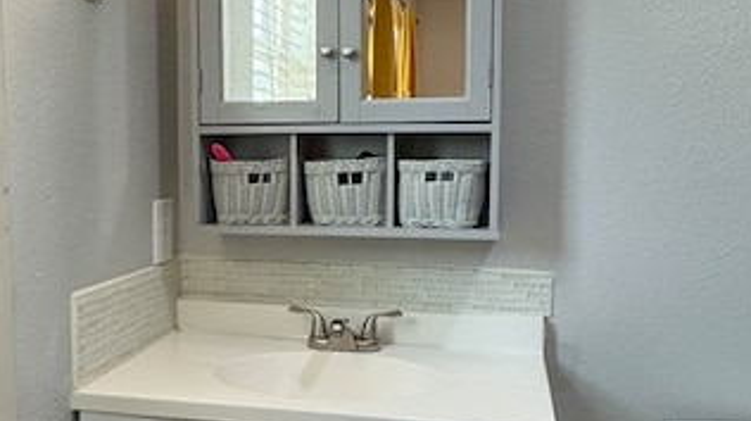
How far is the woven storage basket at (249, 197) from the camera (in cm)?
165.9
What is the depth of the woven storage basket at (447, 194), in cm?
156.9
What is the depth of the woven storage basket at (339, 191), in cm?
162.2
